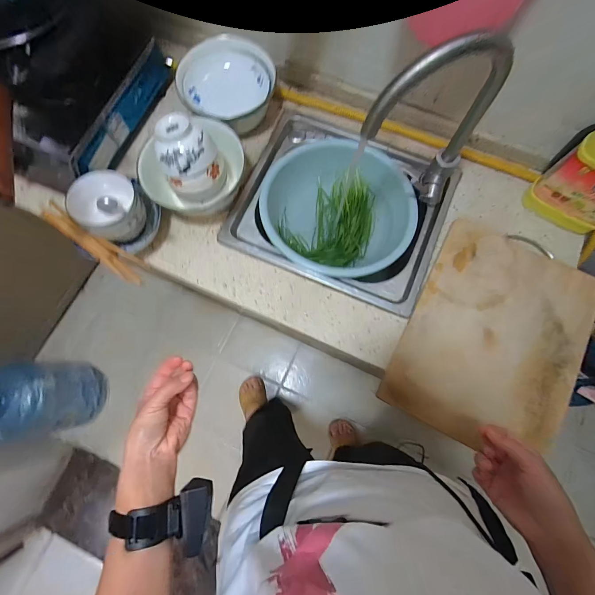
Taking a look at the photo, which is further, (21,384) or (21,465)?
(21,465)

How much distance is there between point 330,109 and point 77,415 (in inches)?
52.68

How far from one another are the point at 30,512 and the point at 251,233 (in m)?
1.439

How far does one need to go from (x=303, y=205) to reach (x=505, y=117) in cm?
48.4

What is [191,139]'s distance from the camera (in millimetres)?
545

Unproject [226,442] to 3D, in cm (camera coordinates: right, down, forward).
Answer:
(-30.6, 62.2, 136.8)

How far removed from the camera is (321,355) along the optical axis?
1.371 metres

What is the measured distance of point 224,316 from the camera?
56.82 inches

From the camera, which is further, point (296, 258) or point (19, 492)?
point (19, 492)

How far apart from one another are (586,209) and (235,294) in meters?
0.681

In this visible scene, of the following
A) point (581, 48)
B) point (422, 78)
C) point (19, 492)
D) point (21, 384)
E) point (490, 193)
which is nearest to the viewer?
point (422, 78)

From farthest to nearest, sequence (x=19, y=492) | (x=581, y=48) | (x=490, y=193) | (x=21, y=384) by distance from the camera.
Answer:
(x=19, y=492)
(x=21, y=384)
(x=490, y=193)
(x=581, y=48)

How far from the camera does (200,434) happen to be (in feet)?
4.555

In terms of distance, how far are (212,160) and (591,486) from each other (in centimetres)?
193.3

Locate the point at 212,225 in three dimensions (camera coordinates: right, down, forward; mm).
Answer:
(-179, -153, 672)

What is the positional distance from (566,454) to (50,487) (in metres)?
2.209

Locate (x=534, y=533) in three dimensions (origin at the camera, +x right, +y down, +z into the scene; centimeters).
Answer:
(24.8, 24.7, 33.3)

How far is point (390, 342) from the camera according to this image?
1.989 feet

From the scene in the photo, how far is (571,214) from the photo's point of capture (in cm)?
61.6

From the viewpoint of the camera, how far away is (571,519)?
0.317 meters

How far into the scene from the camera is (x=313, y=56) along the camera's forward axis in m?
0.718

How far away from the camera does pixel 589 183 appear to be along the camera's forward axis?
1.844 ft

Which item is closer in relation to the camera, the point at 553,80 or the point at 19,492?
the point at 553,80
